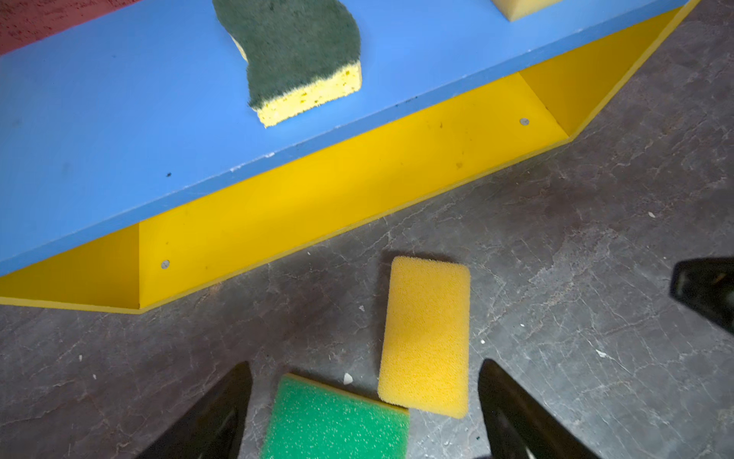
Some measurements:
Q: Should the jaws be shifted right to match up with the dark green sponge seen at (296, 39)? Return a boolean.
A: false
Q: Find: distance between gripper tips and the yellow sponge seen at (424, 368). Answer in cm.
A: 13.4 cm
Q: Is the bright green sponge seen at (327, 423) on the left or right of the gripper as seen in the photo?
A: left
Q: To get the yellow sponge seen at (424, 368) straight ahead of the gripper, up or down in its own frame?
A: down
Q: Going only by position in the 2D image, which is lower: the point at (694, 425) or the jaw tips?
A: the point at (694, 425)
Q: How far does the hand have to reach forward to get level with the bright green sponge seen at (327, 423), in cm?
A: 5.7 cm
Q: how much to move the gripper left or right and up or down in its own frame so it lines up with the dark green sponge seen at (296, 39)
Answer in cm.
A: left: 3.9 cm and up: 11.1 cm
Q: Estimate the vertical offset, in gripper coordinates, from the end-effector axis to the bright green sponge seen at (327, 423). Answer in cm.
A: down: 13.8 cm
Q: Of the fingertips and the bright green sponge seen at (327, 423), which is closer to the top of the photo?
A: the fingertips
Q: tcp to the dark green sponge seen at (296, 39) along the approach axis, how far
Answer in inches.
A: 4.5 in
